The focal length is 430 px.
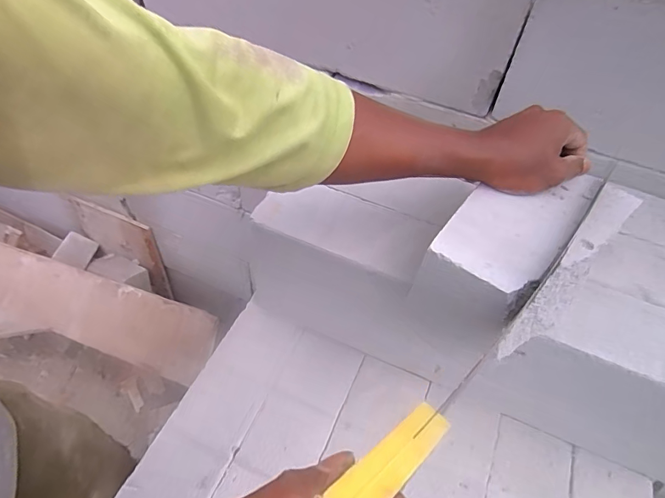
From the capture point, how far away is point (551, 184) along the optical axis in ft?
1.363

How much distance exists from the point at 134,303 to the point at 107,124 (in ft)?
3.597

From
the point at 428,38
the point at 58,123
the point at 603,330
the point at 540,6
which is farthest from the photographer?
the point at 428,38

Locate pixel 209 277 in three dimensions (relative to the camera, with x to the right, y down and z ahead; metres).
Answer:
(-0.385, 0.090, 1.350)

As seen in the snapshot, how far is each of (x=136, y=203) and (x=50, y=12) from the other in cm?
109.4

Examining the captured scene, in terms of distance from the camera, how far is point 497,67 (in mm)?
577

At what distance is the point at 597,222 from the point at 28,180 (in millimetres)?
455

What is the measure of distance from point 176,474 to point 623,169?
0.707 meters

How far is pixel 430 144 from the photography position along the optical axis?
37.8 cm

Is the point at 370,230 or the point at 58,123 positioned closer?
the point at 58,123

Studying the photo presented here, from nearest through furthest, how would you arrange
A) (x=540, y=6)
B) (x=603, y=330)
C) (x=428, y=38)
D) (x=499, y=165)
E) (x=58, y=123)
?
1. (x=58, y=123)
2. (x=499, y=165)
3. (x=603, y=330)
4. (x=540, y=6)
5. (x=428, y=38)

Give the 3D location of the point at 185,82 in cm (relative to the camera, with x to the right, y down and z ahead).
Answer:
(-8.9, -10.1, 26.1)

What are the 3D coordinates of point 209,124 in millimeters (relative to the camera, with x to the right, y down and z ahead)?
(-81, -82, 284)

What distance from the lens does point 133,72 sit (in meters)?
0.237

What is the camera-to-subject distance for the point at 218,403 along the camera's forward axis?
572 millimetres

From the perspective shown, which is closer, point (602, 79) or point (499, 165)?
point (499, 165)

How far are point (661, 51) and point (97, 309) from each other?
1.364m

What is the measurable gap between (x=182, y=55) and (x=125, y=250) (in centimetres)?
132.7

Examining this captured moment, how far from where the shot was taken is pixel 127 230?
1.341 m

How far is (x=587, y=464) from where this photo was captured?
55.7 cm

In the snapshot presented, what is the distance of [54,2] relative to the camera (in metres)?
0.205

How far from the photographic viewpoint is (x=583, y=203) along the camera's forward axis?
422 millimetres
